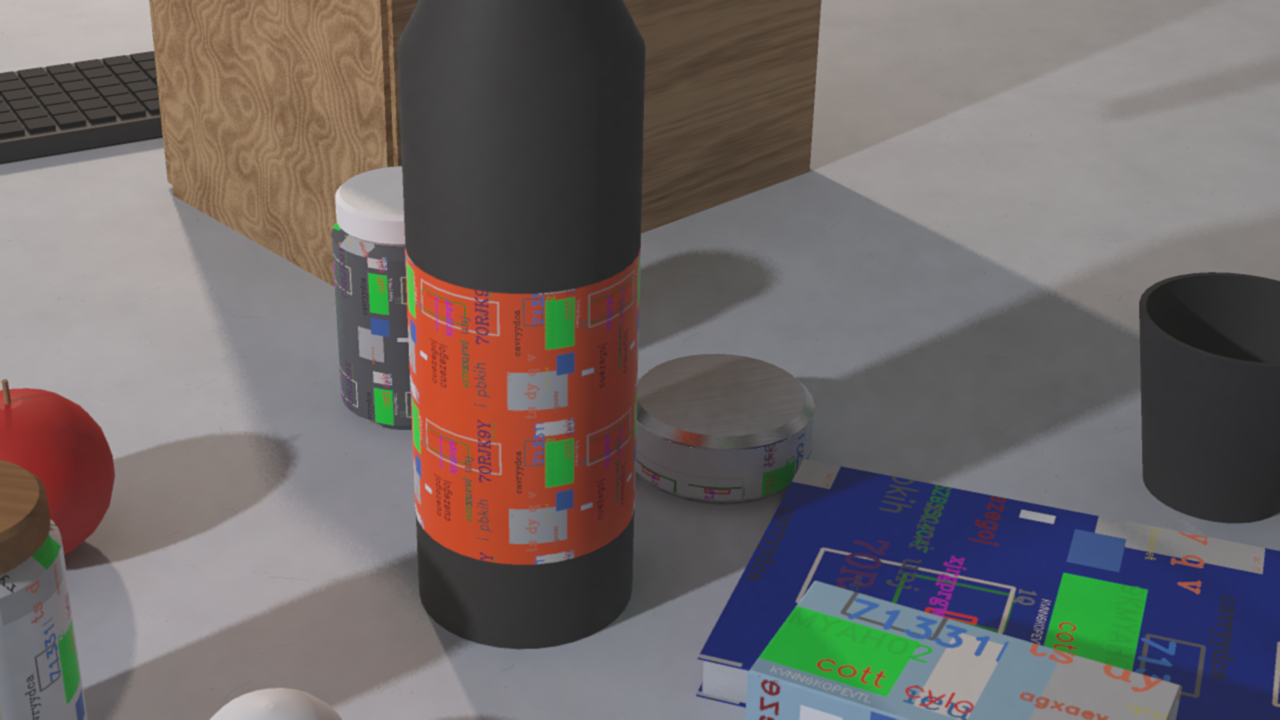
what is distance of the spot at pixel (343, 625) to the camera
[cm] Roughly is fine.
The estimated depth of the spot at pixel (343, 625) from the camera is 76cm.
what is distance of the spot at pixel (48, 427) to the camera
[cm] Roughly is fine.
The estimated depth of the spot at pixel (48, 427) from the camera is 76cm.
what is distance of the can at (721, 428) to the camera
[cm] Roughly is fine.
The estimated depth of the can at (721, 428) from the camera is 83cm.
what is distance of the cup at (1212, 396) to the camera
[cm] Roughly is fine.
The estimated depth of the cup at (1212, 396) from the camera is 80cm.
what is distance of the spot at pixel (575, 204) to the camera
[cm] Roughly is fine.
The estimated depth of the spot at pixel (575, 204) from the camera is 66cm.
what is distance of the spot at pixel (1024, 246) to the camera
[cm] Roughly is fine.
The estimated depth of the spot at pixel (1024, 246) from the camera is 110cm.
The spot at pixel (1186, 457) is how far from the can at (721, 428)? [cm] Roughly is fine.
The spot at pixel (1186, 457) lies at a distance from the can at (721, 428) of about 20cm.
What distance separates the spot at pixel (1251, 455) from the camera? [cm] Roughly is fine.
Along the camera's viewing axis, the spot at pixel (1251, 455) is 82cm out.
